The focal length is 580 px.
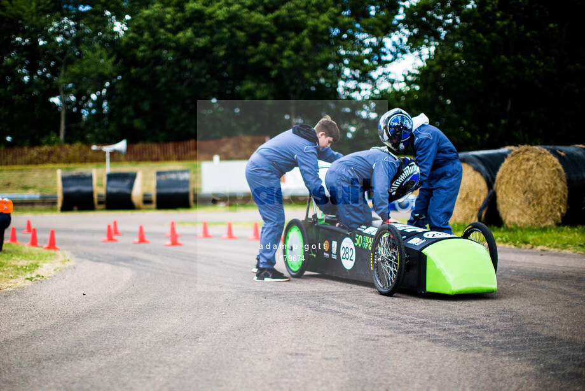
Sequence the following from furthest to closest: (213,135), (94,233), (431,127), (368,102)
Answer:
(213,135) → (368,102) → (94,233) → (431,127)

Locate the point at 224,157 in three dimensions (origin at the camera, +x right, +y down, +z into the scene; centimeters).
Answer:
(-446, -249, 3800)

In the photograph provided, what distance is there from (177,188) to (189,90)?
23.5m

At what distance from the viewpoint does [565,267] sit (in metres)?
8.22

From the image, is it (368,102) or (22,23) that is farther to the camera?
(22,23)

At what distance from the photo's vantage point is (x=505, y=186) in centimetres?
1254

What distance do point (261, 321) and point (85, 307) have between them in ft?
6.83

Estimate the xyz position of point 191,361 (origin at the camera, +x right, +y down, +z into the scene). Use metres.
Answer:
(-0.70, 1.14, 3.98)

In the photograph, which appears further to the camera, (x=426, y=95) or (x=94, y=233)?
(x=426, y=95)

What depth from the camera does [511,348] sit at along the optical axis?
4.14 meters

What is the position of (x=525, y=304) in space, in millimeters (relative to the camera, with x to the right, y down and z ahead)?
(2279, 1067, 5641)

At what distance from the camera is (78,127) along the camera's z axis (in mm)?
49125

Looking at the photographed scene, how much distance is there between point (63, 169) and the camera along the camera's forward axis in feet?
118

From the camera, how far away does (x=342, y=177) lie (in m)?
6.88

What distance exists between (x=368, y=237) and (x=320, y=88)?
37001 millimetres

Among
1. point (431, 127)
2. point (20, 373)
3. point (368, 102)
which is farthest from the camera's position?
point (368, 102)

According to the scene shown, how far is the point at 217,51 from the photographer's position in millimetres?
42812

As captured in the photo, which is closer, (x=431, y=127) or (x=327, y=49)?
(x=431, y=127)

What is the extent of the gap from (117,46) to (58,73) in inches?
249

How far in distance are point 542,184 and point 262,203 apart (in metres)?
7.16

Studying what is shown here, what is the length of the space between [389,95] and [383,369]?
31678mm

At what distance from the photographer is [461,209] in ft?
43.9

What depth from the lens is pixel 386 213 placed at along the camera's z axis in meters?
6.43
